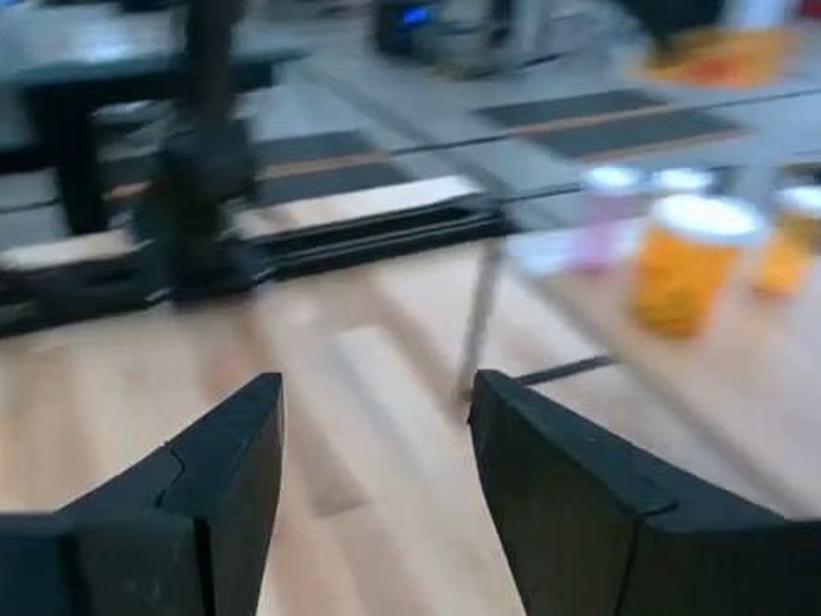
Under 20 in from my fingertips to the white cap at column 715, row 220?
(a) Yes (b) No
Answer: a
